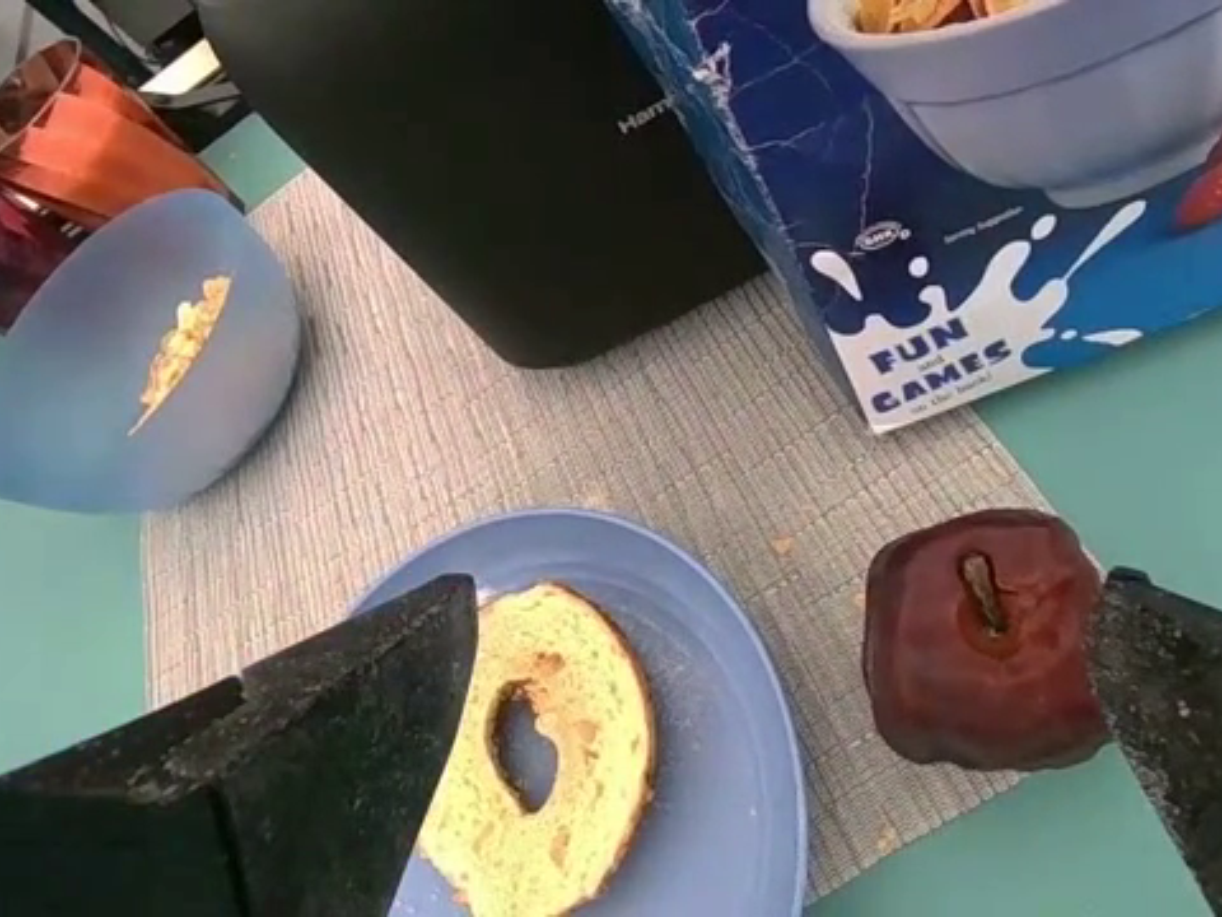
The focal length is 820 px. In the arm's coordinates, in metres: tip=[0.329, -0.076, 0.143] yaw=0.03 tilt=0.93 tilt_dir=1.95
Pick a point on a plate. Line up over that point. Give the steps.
Plate: at (719, 849)
Spot straight below the gripper: (904, 717)
Gap right in the picture ≈ -0.065 m
Gap up in the picture ≈ -0.022 m
Picture right, in the arm's axes = (cos(yaw), sin(yaw)) = (cos(0.03), sin(0.03)) = (1.000, 0.030)
Picture up, in the arm's axes = (-sin(yaw), cos(yaw)) = (-0.030, 1.000)
Move = gap right × picture right + gap up × picture up = -0.065 × (1.000, 0.030) + (-0.022) × (-0.030, 1.000) = (-0.064, -0.024) m
Target = tip + move = (0.329, -0.076) + (-0.064, -0.024) = (0.265, -0.100) m
Distance to move = √((-0.064)² + (-0.024)²) = 0.068 m
Lined up before moving (within 0.02 m)? 0.068 ≥ 0.02, so no
